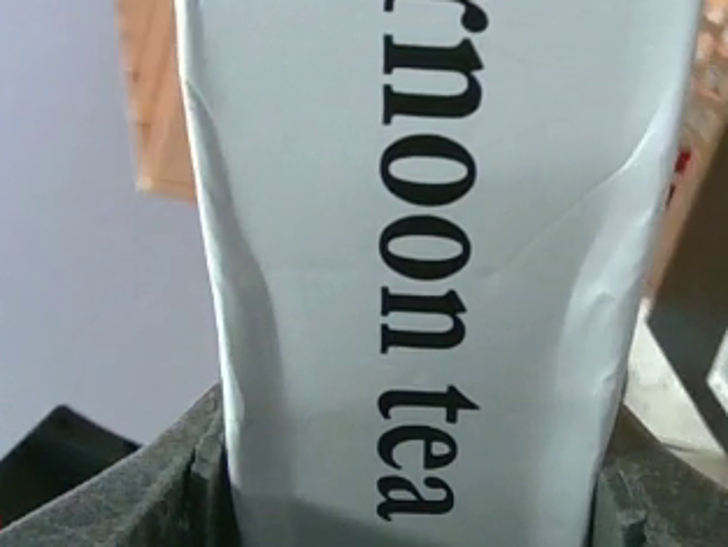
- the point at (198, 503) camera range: 4.0 inches
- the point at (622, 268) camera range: 3.5 inches
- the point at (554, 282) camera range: 3.6 inches
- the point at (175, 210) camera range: 30.1 inches
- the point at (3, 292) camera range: 29.1 inches
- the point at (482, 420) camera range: 3.9 inches
